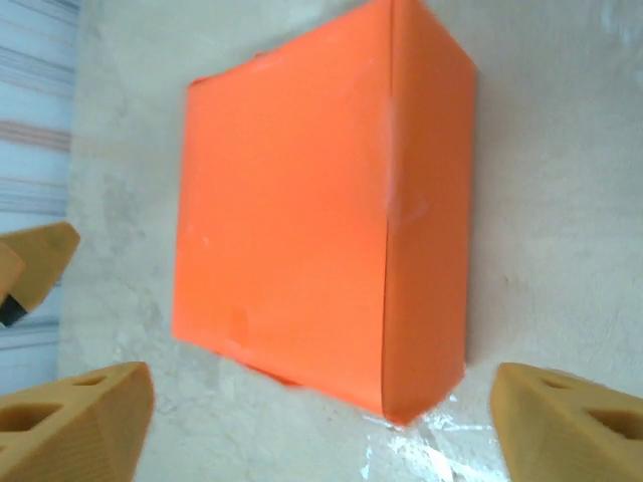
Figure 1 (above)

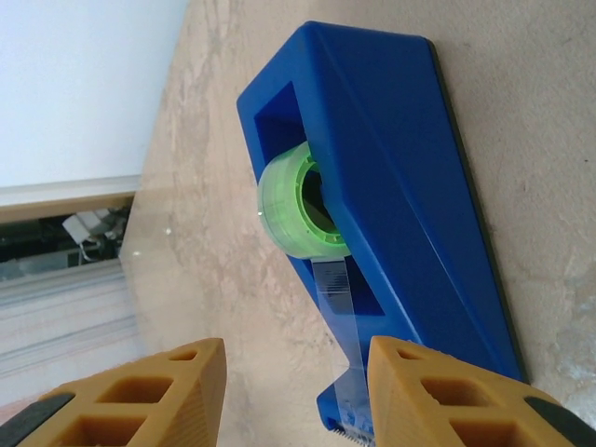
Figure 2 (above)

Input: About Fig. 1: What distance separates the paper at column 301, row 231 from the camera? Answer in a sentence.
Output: From where the picture was taken, the paper at column 301, row 231 is about 16.0 cm away.
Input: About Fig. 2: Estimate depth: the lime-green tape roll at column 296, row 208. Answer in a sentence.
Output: The lime-green tape roll at column 296, row 208 lies at roughly 11.9 cm from the camera.
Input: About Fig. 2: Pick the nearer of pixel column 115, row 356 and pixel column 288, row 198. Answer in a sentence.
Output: For pixel column 115, row 356 versus pixel column 288, row 198, closer to the camera is pixel column 288, row 198.
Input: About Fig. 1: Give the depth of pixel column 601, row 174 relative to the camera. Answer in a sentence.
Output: Measured from the camera, pixel column 601, row 174 is 15.6 cm away.
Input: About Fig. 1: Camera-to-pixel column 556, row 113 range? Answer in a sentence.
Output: As far as I can tell, pixel column 556, row 113 is 16.7 cm from the camera.
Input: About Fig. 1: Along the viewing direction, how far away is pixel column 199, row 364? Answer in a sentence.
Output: In camera coordinates, pixel column 199, row 364 has a depth of 34.3 cm.
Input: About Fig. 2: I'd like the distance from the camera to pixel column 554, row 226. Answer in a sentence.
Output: Pixel column 554, row 226 is at a depth of 12.8 cm.
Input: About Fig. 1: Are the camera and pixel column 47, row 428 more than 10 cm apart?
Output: No.
